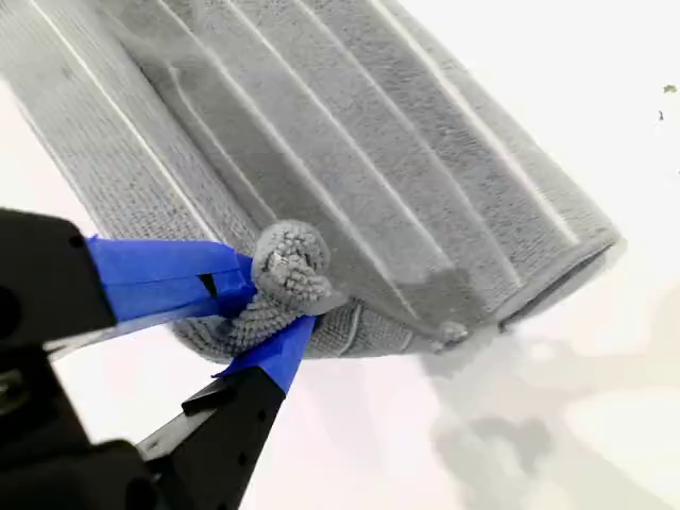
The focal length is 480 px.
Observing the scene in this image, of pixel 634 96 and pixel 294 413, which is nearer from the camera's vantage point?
pixel 634 96

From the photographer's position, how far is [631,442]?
17.3cm

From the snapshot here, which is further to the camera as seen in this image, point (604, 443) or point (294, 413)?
point (294, 413)

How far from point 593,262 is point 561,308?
21 millimetres

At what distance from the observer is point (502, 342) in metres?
0.199

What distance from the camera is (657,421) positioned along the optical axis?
168 millimetres

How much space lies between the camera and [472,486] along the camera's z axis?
203 millimetres

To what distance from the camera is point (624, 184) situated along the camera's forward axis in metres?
0.168

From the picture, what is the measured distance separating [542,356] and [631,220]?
2.39 inches

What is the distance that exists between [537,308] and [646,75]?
0.089 metres

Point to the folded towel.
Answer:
[404,160]

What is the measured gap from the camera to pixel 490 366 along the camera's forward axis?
0.201 metres

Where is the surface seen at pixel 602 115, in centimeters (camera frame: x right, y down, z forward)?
(8.9, -4.8, 16.5)

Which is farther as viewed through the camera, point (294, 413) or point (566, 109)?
point (294, 413)

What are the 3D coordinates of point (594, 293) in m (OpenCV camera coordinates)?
(0.093, 0.015, 0.179)

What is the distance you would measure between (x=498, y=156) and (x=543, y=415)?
4.05 inches

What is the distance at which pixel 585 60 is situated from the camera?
0.164m

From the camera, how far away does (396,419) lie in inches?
8.70
